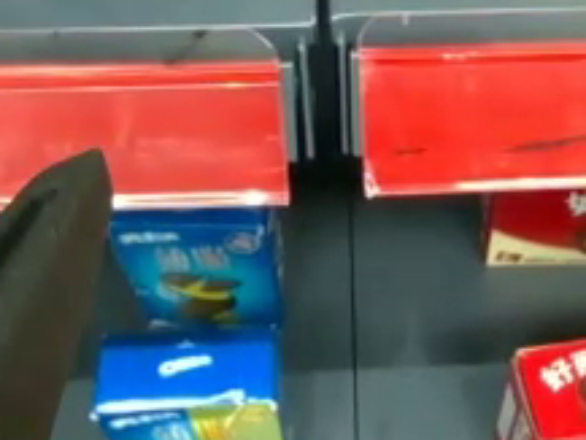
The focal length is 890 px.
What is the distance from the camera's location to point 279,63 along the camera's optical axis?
0.217 metres

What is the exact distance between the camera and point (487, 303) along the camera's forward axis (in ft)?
2.002

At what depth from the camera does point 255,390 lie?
45.4 centimetres

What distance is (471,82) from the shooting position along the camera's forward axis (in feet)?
0.704

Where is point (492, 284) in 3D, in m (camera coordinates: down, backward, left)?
(0.046, -0.617, -0.143)

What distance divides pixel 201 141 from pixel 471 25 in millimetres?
74

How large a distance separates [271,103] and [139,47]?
1.42 inches

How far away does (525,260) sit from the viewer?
621 millimetres

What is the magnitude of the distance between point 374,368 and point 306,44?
0.406 metres

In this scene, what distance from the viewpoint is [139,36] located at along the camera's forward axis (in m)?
0.224

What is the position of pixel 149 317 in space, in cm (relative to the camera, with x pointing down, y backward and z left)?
(6.4, -59.9, 9.3)

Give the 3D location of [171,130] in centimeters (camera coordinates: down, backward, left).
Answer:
(-2.2, -22.6, 3.0)

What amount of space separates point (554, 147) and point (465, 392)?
1.256 feet

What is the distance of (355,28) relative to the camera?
219mm

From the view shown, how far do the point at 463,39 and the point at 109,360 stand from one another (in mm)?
311

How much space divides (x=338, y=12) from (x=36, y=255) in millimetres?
136

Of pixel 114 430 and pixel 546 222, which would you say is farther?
pixel 546 222

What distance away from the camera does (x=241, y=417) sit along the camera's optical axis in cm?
46.5

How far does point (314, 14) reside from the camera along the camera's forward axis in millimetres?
223
